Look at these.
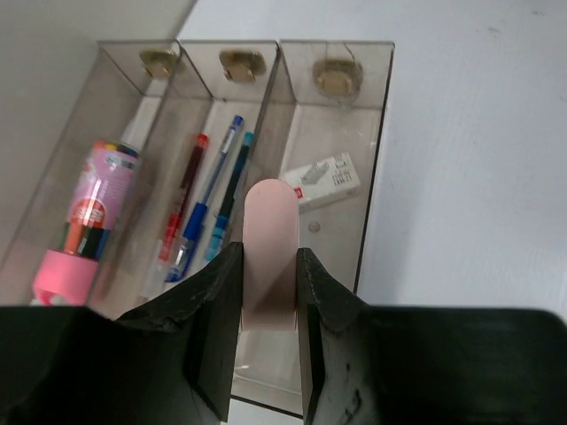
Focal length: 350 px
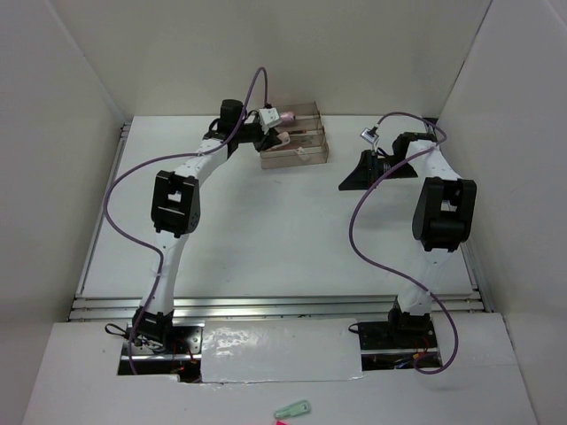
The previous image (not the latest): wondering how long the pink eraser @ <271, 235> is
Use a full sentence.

Taking its longest dimension, the pink eraser @ <271, 235> measures about 5.9 centimeters.

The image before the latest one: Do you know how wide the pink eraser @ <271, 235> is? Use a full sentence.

In reality, the pink eraser @ <271, 235> is 2.0 centimeters wide.

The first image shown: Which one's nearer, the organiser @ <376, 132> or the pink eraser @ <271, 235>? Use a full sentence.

Of the organiser @ <376, 132> and the pink eraser @ <271, 235>, the shallower in depth is the pink eraser.

